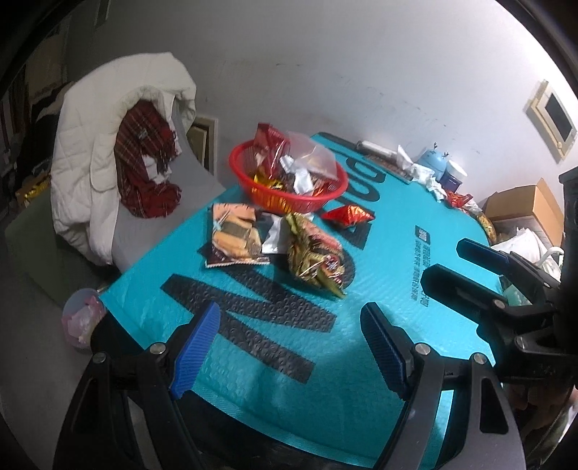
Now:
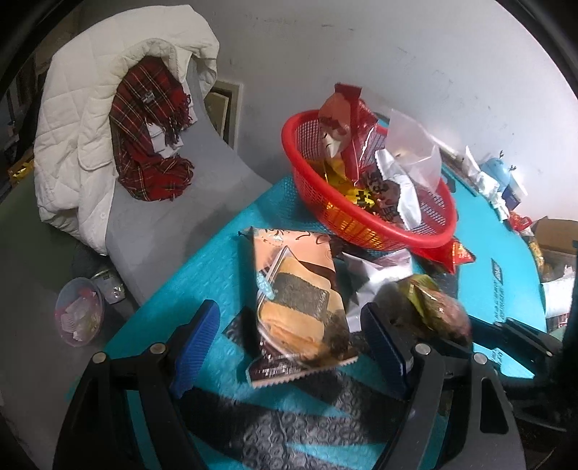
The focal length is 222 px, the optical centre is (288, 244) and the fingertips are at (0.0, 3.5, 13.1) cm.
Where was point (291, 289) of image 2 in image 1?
[230, 227]
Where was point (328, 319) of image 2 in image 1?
[249, 240]
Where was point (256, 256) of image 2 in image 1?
[213, 215]
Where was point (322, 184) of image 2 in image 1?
[245, 178]
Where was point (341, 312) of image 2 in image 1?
[256, 238]
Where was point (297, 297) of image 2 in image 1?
[233, 230]
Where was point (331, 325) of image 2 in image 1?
[250, 243]
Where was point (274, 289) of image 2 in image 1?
[221, 227]
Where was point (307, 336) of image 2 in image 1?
[236, 245]
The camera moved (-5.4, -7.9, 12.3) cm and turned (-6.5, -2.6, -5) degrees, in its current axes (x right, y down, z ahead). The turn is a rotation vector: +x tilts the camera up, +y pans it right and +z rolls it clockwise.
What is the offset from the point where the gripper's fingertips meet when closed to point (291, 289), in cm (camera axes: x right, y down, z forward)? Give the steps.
Same point in image 1: (230, 227)
Lens distortion: small
With the camera's turn undone = (230, 227) rotated by (6.5, 2.6, 5) degrees = (243, 197)
Parallax in y = 197 - 289 = -92 px
Pixels from centre = 197 - 244 = -47 px
Depth = (focal length * move down - pixels from centre * move ahead) / parallax = (222 * (-7.9) - (-47) * 12.3) / (-92) = (-1753.8 - (-578.1)) / (-92) = -1175.7 / (-92) = 12.8 cm
Right of the camera = (x - centre x) * depth / focal length = (291 - 288) * 12.8 / 222 = 0.2 cm
Down from the camera = (y - centre y) * depth / focal length = (289 - 244) * 12.8 / 222 = 2.6 cm
From the fingertips = (right, down, depth) - fingertips = (0.2, 2.6, 12.8) - (0.0, 3.5, 13.1) = (0.2, -0.9, -0.3) cm
Would the fingertips close on that exact spot? yes
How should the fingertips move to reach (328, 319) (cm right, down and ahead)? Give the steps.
Same point in image 1: (249, 240)
Lens distortion: small
With the camera's turn undone = (249, 240) rotated by (6.5, 2.6, 5) degrees = (261, 212)
Parallax in y = 212 - 319 = -107 px
Pixels from centre = 212 - 244 = -32 px
Depth = (focal length * move down - pixels from centre * move ahead) / parallax = (222 * (-7.9) - (-32) * 12.3) / (-107) = (-1753.8 - (-393.6)) / (-107) = -1360.2 / (-107) = 12.7 cm
Right of the camera: about 2.4 cm
Down from the camera: about 4.5 cm
From the fingertips = (right, down, depth) - fingertips = (2.4, 4.5, 12.7) - (0.0, 3.5, 13.1) = (2.4, 1.0, -0.4) cm
Would the fingertips close on that exact spot? maybe
